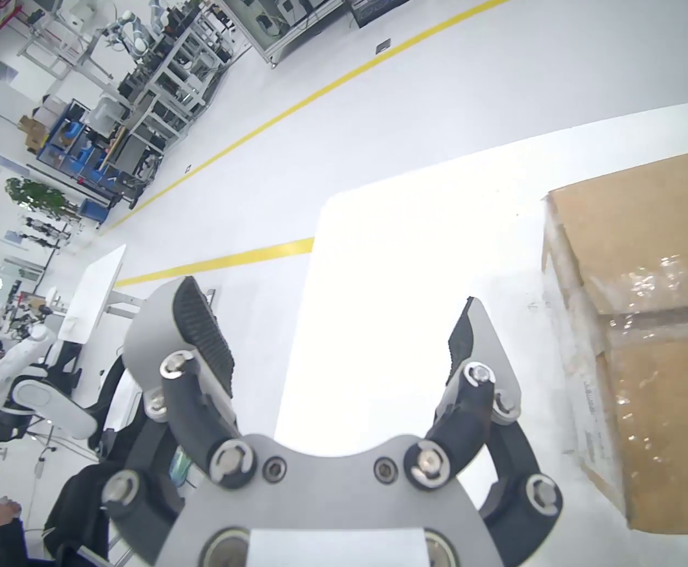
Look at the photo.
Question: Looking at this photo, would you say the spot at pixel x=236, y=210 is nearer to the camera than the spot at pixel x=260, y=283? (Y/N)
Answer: N

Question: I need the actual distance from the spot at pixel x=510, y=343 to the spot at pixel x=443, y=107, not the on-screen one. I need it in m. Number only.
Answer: 1.44

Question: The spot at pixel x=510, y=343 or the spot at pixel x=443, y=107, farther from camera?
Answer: spot at pixel x=443, y=107

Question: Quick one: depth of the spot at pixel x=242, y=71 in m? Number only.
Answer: 3.44

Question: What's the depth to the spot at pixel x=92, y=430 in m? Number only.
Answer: 1.32

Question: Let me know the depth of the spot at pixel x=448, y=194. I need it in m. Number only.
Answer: 0.46

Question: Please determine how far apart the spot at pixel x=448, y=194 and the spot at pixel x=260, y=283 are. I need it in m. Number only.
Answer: 1.39

